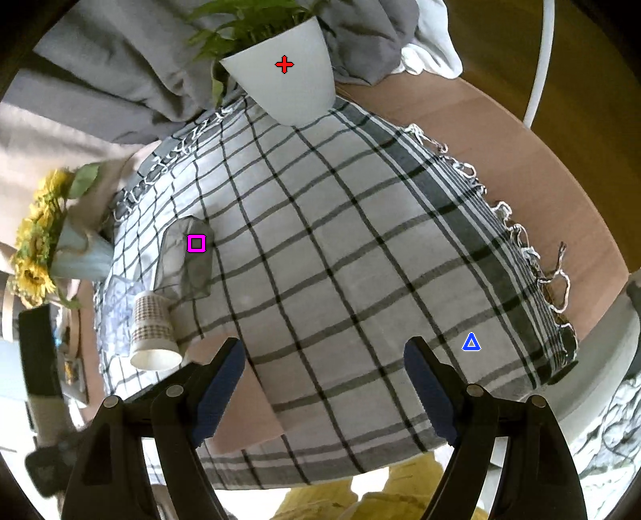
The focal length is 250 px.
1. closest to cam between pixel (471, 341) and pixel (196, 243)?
Pixel (471, 341).
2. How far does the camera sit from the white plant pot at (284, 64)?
Approx. 209 mm.
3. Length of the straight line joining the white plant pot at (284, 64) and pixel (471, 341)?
Approx. 351 mm.
